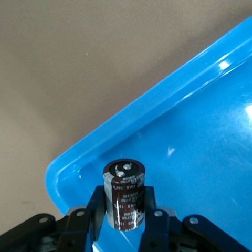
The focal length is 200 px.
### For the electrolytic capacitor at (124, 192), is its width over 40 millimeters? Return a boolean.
False

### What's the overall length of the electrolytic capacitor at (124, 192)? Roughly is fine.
~51 millimeters.

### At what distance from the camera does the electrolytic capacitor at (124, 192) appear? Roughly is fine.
~135 millimeters.

